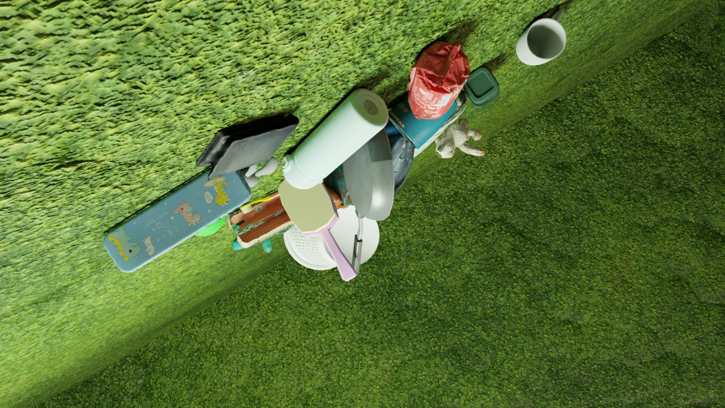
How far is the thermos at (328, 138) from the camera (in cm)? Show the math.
Edge pixels: (289, 184), (380, 97)
Physical span across the view ≈ 19.0 cm
Span in pixels = √((380 − 289)² + (184 − 97)²) = 126 px
Focal length ≈ 520 px
Depth = focal length × physical span / span in pixels = 520 × 19.0 / 126 = 78.4 cm
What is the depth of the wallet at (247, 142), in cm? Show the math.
Edge pixels: (198, 159), (294, 130)
Physical span across the view ≈ 12.4 cm
Span in pixels = √((294 − 198)² + (159 − 130)²) = 100 px
Depth = focal length × physical span / span in pixels = 520 × 12.4 / 100 = 64.5 cm
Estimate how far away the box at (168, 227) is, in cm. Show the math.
Edge pixels: (110, 256), (244, 175)
Physical span across the view ≈ 20.7 cm
Span in pixels = √((244 − 110)² + (256 − 175)²) = 157 px
Depth = focal length × physical span / span in pixels = 520 × 20.7 / 157 = 68.6 cm
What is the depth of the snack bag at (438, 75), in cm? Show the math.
Edge pixels: (460, 44), (414, 115)
Physical span across the view ≈ 12.8 cm
Span in pixels = √((460 − 414)² + (115 − 44)²) = 85 px
Depth = focal length × physical span / span in pixels = 520 × 12.8 / 85 = 78.3 cm
